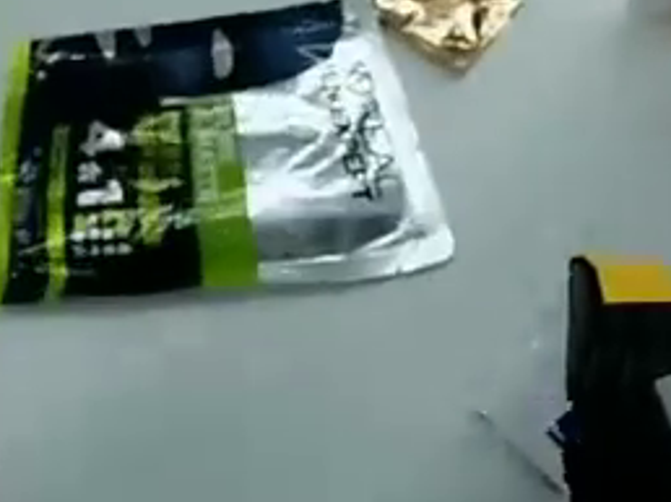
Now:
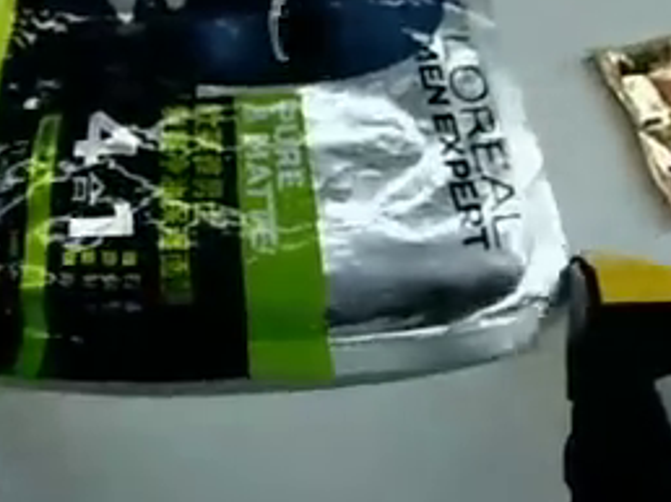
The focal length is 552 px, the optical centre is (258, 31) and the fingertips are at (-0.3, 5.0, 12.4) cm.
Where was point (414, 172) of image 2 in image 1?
[313, 149]
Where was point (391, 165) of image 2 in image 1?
[297, 144]
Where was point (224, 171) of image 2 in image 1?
[181, 156]
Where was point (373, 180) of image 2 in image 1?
[284, 156]
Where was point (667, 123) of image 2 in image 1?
[422, 13]
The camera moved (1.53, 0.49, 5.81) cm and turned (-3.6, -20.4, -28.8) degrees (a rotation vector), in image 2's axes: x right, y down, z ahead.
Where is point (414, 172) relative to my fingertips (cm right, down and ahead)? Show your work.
Same point in image 1: (313, 149)
Lens distortion: too large to triangulate
Depth ~ 13.3 cm
Right of the camera ~ 4.0 cm
Down from the camera ~ 3.6 cm
From the fingertips = (right, down, depth) - fingertips = (4.0, 3.6, 13.3) - (-0.3, 5.0, 12.4) = (4.3, -1.4, 0.9) cm
Is that point where the fingertips would close? maybe
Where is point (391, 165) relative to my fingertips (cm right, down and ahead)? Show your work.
Same point in image 1: (297, 144)
Lens distortion: too large to triangulate
Depth ~ 13.4 cm
Right of the camera ~ 3.4 cm
Down from the camera ~ 3.4 cm
From the fingertips = (right, down, depth) - fingertips = (3.4, 3.4, 13.4) - (-0.3, 5.0, 12.4) = (3.7, -1.6, 1.0) cm
Is that point where the fingertips would close? maybe
